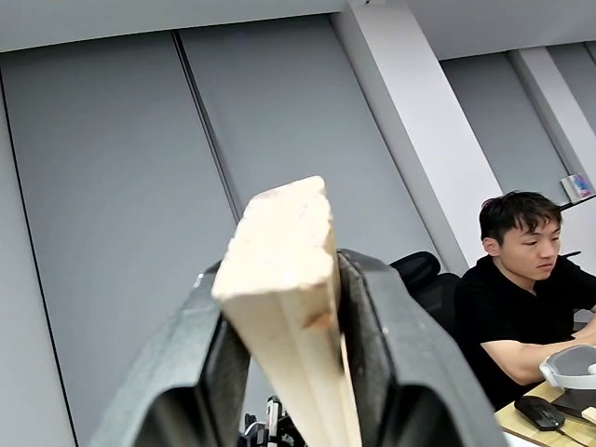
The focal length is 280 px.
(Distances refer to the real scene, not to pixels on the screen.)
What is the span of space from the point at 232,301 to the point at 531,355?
956mm

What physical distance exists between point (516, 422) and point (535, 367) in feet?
0.662

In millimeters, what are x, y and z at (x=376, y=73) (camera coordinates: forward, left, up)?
(1677, -470, 988)

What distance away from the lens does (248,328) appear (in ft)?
0.216

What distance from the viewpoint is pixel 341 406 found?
0.088 meters

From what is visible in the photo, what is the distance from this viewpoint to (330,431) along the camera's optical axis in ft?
0.318

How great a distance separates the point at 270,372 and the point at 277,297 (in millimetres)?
29

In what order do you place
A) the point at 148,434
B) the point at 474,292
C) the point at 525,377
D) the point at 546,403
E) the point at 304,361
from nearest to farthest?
the point at 148,434, the point at 304,361, the point at 546,403, the point at 525,377, the point at 474,292

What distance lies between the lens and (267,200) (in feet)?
0.305

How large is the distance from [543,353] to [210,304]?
95.3 cm

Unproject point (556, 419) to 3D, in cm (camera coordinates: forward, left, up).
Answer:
(52.7, -49.5, -34.3)

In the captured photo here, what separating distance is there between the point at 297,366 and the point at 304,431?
4.1 cm

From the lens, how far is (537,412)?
1.825 ft

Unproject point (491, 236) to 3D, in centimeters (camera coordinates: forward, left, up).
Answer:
(88.4, -60.6, 1.2)

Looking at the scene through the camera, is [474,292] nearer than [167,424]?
No

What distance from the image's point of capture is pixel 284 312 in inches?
2.49

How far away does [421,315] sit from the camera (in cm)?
6.1

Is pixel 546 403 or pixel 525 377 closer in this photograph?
pixel 546 403

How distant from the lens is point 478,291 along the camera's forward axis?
89.4cm

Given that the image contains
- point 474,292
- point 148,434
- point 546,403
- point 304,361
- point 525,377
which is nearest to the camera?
point 148,434

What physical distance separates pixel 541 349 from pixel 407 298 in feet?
3.076

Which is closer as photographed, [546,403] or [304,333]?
[304,333]

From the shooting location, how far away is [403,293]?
0.214 feet
